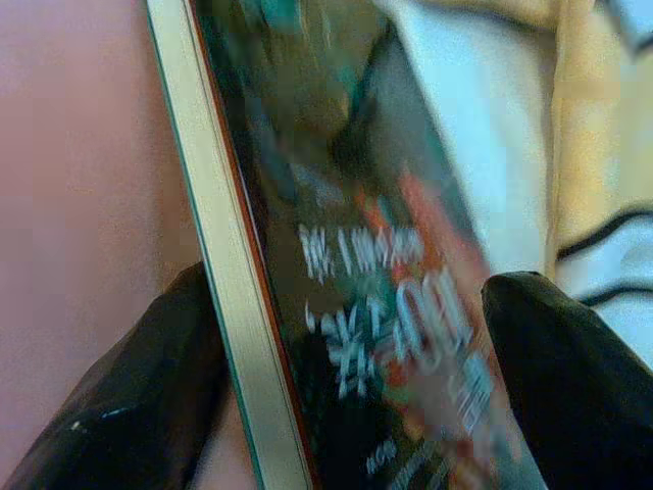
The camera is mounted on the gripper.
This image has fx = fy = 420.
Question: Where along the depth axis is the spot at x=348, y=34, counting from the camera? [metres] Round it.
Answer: Depth: 0.13 m.

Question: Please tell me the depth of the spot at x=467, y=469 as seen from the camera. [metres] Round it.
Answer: Depth: 0.10 m.

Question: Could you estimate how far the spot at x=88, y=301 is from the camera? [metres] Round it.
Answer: It's 0.09 m away.

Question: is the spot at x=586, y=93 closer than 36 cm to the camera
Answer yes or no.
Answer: yes

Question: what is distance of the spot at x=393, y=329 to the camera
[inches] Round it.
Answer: Its depth is about 4 in.

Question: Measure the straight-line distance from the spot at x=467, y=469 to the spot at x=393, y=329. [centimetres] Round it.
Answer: I get 4 cm.

